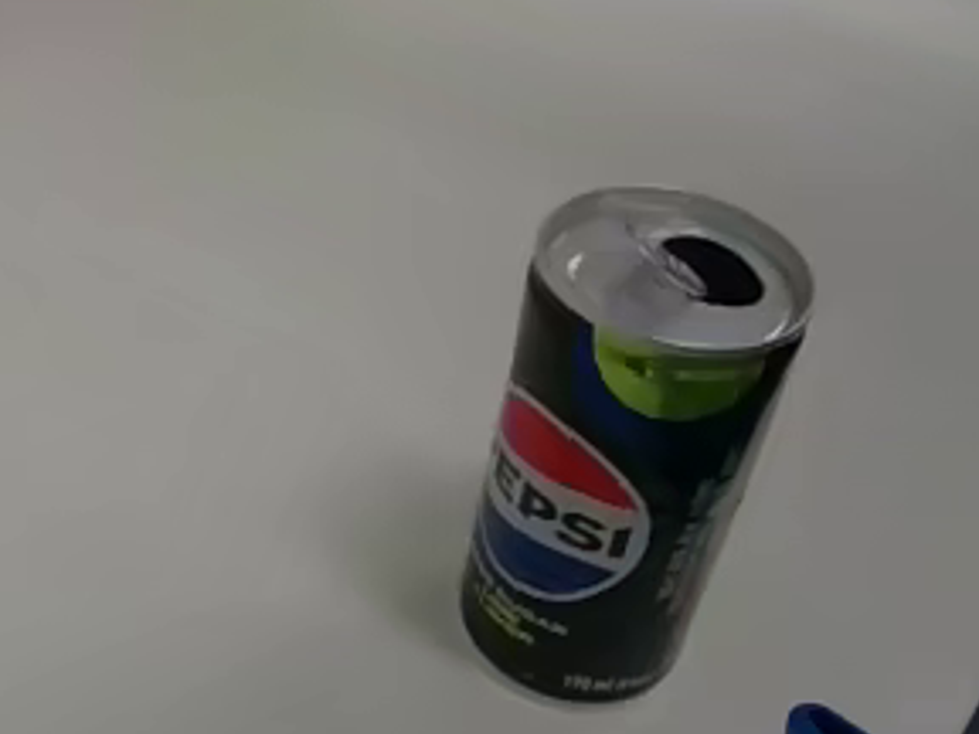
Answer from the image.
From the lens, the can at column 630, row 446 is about 24.6 cm away.
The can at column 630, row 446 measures 4.8 cm across.
